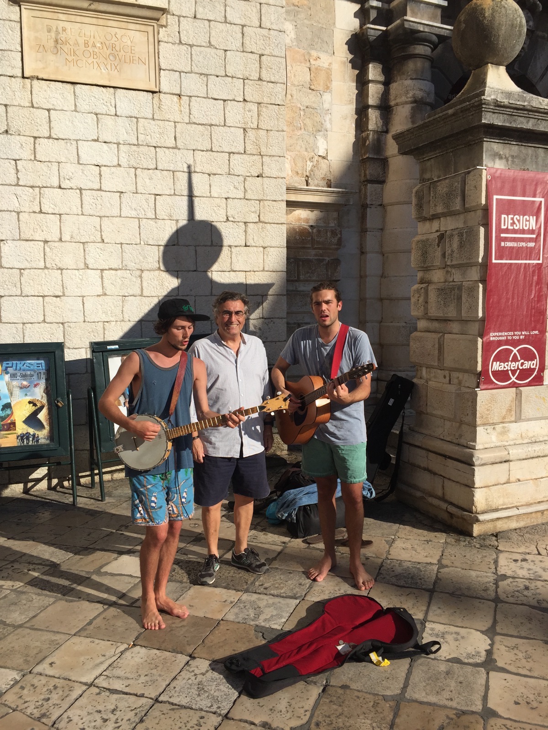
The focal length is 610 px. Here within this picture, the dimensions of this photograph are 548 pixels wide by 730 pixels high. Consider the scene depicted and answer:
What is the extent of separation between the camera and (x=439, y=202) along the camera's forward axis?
513 centimetres

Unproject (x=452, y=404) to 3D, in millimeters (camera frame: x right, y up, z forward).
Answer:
(1488, -329, 5066)

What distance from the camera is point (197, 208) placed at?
22.9 feet

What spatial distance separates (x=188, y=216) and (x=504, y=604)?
5.11 m

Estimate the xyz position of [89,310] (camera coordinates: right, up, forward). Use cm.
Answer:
(-200, 59, 661)

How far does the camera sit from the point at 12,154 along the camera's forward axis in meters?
6.19

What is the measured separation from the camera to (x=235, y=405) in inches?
161

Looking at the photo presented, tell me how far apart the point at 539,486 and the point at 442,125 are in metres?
3.06

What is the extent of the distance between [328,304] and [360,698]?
225 cm

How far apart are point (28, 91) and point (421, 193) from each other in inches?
161

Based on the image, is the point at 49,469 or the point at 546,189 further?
the point at 49,469

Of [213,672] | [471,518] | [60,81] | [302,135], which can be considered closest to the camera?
[213,672]

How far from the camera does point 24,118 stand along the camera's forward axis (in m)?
6.21

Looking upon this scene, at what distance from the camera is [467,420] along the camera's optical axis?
16.1ft

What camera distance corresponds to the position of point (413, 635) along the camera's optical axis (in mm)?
3189

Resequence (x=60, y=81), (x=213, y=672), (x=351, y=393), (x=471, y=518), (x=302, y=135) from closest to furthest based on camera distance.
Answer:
(x=213, y=672) → (x=351, y=393) → (x=471, y=518) → (x=60, y=81) → (x=302, y=135)

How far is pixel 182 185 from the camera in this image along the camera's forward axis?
6879 millimetres

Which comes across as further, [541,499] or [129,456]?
[541,499]

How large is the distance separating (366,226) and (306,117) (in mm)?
1687

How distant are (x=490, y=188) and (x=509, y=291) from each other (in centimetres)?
82

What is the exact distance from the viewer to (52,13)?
623 centimetres

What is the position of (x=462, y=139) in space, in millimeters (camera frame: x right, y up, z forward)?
(1507, 1799, 4859)

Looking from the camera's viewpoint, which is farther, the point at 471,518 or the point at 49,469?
the point at 49,469
